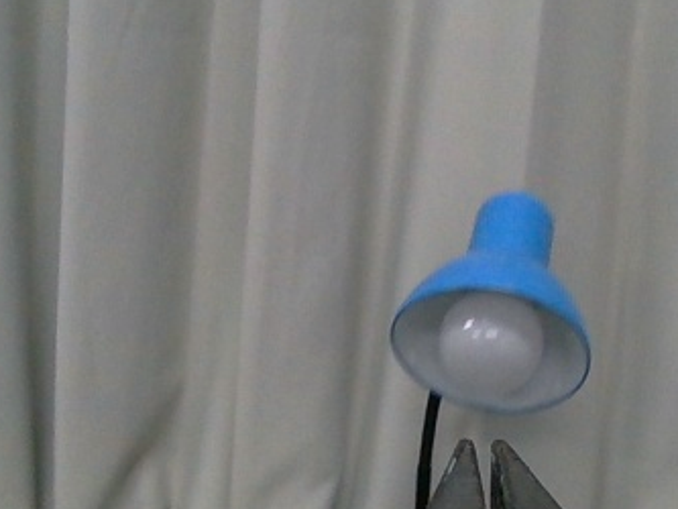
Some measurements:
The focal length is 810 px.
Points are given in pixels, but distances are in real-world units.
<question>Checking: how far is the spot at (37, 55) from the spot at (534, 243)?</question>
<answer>Estimated: 17.2 in.</answer>
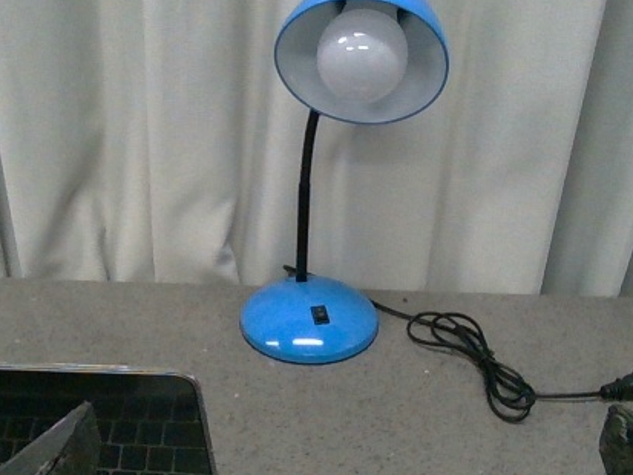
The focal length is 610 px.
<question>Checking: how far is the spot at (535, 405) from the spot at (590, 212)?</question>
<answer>Estimated: 10.0 in.</answer>
